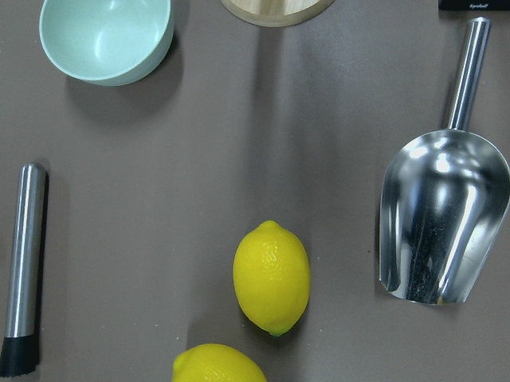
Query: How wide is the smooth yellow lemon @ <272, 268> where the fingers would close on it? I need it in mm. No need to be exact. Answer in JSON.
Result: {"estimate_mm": 61}
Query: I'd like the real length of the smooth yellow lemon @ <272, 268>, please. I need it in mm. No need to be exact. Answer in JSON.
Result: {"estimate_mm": 91}
